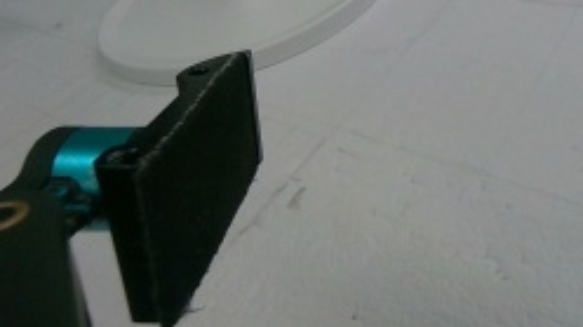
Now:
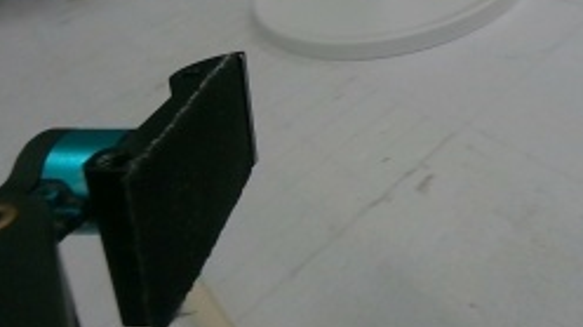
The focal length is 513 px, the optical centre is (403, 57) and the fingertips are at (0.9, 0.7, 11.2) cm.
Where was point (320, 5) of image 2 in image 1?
[174, 29]
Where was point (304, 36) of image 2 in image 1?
[156, 64]
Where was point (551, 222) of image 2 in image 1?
[428, 211]
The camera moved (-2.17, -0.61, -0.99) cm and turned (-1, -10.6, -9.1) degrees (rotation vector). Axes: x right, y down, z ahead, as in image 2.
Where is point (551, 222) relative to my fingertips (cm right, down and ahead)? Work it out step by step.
Match in image 1: (428, 211)
Lens distortion: small
Without the rotation = (428, 211) rotated by (1, 10.6, 9.1) degrees = (500, 214)
Disparity in x = 500 − 551 = -51 px
Pixels from centre = 500 − 403 = 97 px
Depth = (focal length × move right − pixels from centre × move ahead) / disparity = (513 × (-2.17) − 97 × (-0.99)) / (-51) = (-1113.21 − (-96.03)) / (-51) = -1017.18 / (-51) = 19.9 cm
Right of the camera = (x − centre x) × depth / focal length = (551 − 403) × 19.9 / 513 = 5.7 cm
Down from the camera = (y − centre y) × depth / focal length = (222 − 57) × 19.9 / 513 = 6.4 cm
From the fingertips = (right, down, depth) − fingertips = (5.7, 6.4, 19.9) − (0.9, 0.7, 11.2) = (4.8, 5.7, 8.7) cm
Between the fingers? no
